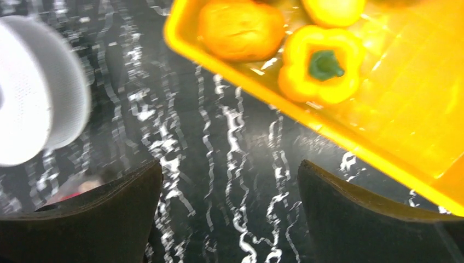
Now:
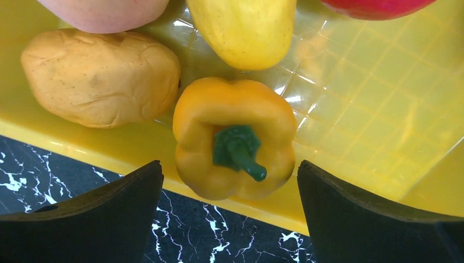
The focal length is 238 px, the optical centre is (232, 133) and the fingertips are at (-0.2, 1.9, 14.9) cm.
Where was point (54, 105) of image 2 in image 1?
[215, 36]
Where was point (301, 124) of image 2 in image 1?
[362, 84]
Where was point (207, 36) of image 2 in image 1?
[308, 4]
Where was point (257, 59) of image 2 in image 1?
[339, 18]
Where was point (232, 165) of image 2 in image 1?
[321, 73]
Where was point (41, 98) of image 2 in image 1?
[208, 32]
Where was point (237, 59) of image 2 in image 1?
[326, 17]
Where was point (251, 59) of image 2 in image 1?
[336, 16]
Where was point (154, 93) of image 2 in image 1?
[271, 36]
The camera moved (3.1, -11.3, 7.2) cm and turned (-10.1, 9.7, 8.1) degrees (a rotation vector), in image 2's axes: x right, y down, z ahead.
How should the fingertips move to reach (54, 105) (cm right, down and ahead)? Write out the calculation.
In image 1: (215, 36)
Lens distortion: small
Corrected for the turn = (215, 36) rotated by (10.1, -9.7, -8.1) degrees = (151, -15)
Shift in y = -15 - 105 = -120 px
Pixels from centre = -15 - 133 = -148 px
Depth = (focal length × move down - pixels from centre × move ahead) / shift = (238 × (-11.3) - (-148) × 7.2) / (-120) = (-2689.4 - (-1065.6)) / (-120) = -1623.8 / (-120) = 13.5 cm
Right of the camera = (x - centre x) × depth / focal length = (54 - 232) × 13.5 / 238 = -10.1 cm
Down from the camera = (y - centre y) × depth / focal length = (105 - 133) × 13.5 / 238 = -1.6 cm
Offset = (right, down, depth) - fingertips = (-10.1, -1.6, 13.5) - (-0.2, 1.9, 14.9) = (-9.9, -3.5, -1.4) cm
Would the fingertips close on that exact spot? no
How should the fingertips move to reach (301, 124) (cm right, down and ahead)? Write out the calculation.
In image 1: (362, 84)
Lens distortion: small
Corrected for the turn = (362, 84) rotated by (10.1, -9.7, -8.1) degrees = (309, 28)
Shift in y = 28 - 124 = -96 px
Pixels from centre = 28 - 133 = -105 px
Depth = (focal length × move down - pixels from centre × move ahead) / shift = (238 × (-11.3) - (-105) × 7.2) / (-96) = (-2689.4 - (-756)) / (-96) = -1933.4 / (-96) = 20.1 cm
Right of the camera = (x - centre x) × depth / focal length = (301 - 232) × 20.1 / 238 = 5.8 cm
Down from the camera = (y - centre y) × depth / focal length = (124 - 133) × 20.1 / 238 = -0.8 cm
Offset = (right, down, depth) - fingertips = (5.8, -0.8, 20.1) - (-0.2, 1.9, 14.9) = (6.0, -2.7, 5.2) cm
Would the fingertips close on that exact spot? no
